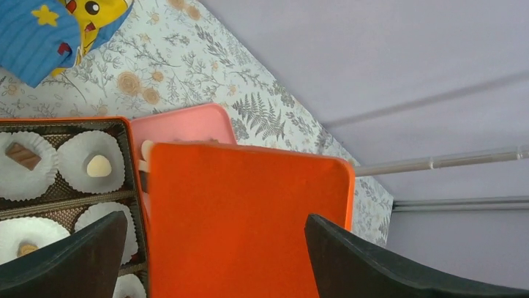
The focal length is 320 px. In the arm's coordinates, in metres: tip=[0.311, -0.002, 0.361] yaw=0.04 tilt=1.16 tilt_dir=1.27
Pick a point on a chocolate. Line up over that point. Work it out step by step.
Chocolate: at (18, 153)
Where the gripper would land: (64, 227)
Offset right in the image ~ -0.063 m
Offset up in the image ~ 0.090 m
Image right, in the arm's axes = (cos(yaw), sin(yaw)) = (cos(0.04), sin(0.04)) = (0.999, 0.040)
Image up, in the arm's axes = (-sin(yaw), cos(yaw)) = (-0.040, 0.999)
Move = offset right * image right + offset up * image up = -0.063 * (0.999, 0.040) + 0.090 * (-0.040, 0.999) = (-0.067, 0.087) m
New position = tip + move = (0.311, -0.002) + (-0.067, 0.087) = (0.244, 0.085) m
Length of the move = sqrt((-0.067)**2 + 0.087**2) = 0.110 m
Lined up to begin with (within 0.02 m)? 0.110 >= 0.02, so no
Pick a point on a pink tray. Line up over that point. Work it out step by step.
Pink tray: at (200, 122)
Where the gripper would land: (64, 227)
Offset right in the image ~ 0.211 m
Offset up in the image ~ 0.193 m
Image right, in the arm's axes = (cos(yaw), sin(yaw)) = (cos(0.04), sin(0.04)) = (0.999, 0.040)
Image up, in the arm's axes = (-sin(yaw), cos(yaw)) = (-0.040, 0.999)
Move = offset right * image right + offset up * image up = 0.211 * (0.999, 0.040) + 0.193 * (-0.040, 0.999) = (0.203, 0.201) m
New position = tip + move = (0.311, -0.002) + (0.203, 0.201) = (0.514, 0.199) m
Length of the move = sqrt(0.203**2 + 0.201**2) = 0.286 m
Lined up to begin with (within 0.02 m)? 0.286 >= 0.02, so no
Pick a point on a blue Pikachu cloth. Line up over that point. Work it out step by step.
Blue Pikachu cloth: at (20, 34)
Where the gripper would land: (64, 227)
Offset right in the image ~ -0.079 m
Offset up in the image ~ 0.207 m
Image right, in the arm's axes = (cos(yaw), sin(yaw)) = (cos(0.04), sin(0.04)) = (0.999, 0.040)
Image up, in the arm's axes = (-sin(yaw), cos(yaw)) = (-0.040, 0.999)
Move = offset right * image right + offset up * image up = -0.079 * (0.999, 0.040) + 0.207 * (-0.040, 0.999) = (-0.087, 0.204) m
New position = tip + move = (0.311, -0.002) + (-0.087, 0.204) = (0.224, 0.202) m
Length of the move = sqrt((-0.087)**2 + 0.204**2) = 0.222 m
Lined up to begin with (within 0.02 m)? 0.222 >= 0.02, so no
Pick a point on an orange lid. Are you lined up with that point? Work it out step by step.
Orange lid: at (236, 194)
Where the gripper would land: (64, 227)
Offset right in the image ~ 0.087 m
Offset up in the image ~ 0.028 m
Image right, in the arm's axes = (cos(yaw), sin(yaw)) = (cos(0.04), sin(0.04)) = (0.999, 0.040)
Image up, in the arm's axes = (-sin(yaw), cos(yaw)) = (-0.040, 0.999)
Move = offset right * image right + offset up * image up = 0.087 * (0.999, 0.040) + 0.028 * (-0.040, 0.999) = (0.086, 0.031) m
New position = tip + move = (0.311, -0.002) + (0.086, 0.031) = (0.397, 0.029) m
Length of the move = sqrt(0.086**2 + 0.031**2) = 0.091 m
Lined up (within 0.02 m)? 0.091 >= 0.02, so no
